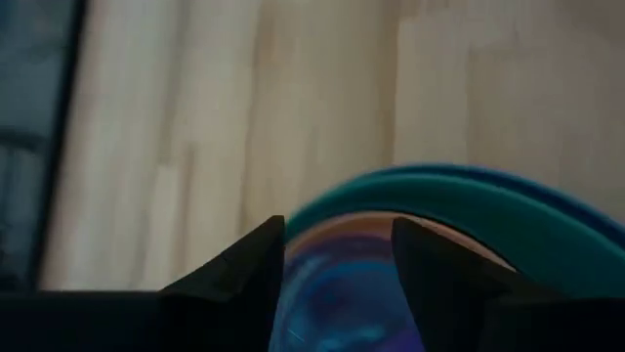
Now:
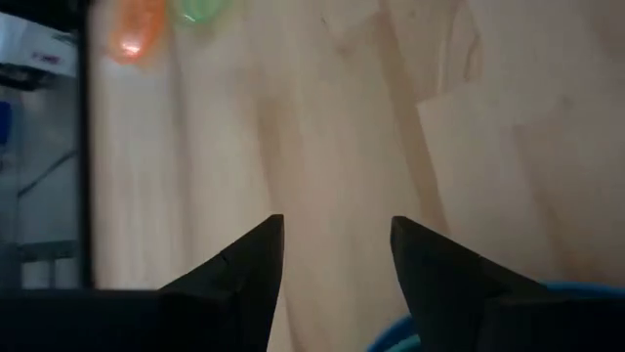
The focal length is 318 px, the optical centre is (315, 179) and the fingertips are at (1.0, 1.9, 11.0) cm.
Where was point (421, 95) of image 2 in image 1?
[405, 12]
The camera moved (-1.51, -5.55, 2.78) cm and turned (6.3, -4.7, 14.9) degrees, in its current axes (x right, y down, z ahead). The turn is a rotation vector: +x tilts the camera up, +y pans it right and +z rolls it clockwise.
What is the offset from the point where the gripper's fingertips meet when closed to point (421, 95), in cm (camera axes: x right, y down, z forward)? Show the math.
Same point in image 1: (405, 12)
Lens distortion: small
With the camera's turn undone = (405, 12) rotated by (-6.3, 4.7, -14.9) degrees = (387, 31)
Parallax in y = 31 - 95 = -64 px
Pixels from centre = 31 - 179 = -148 px
Depth = (focal length * move down - pixels from centre * move ahead) / parallax = (318 * (-5.55) - (-148) * 2.78) / (-64) = (-1764.9 - (-411.44)) / (-64) = -1353.46 / (-64) = 21.1 cm
Right of the camera = (x - centre x) * depth / focal length = (421 - 315) * 21.1 / 318 = 7.0 cm
Down from the camera = (y - centre y) * depth / focal length = (95 - 179) * 21.1 / 318 = -5.6 cm
From the fingertips = (right, down, depth) - fingertips = (7.0, -5.6, 21.1) - (1.0, 1.9, 11.0) = (6.0, -7.5, 10.1) cm
Between the fingers? no
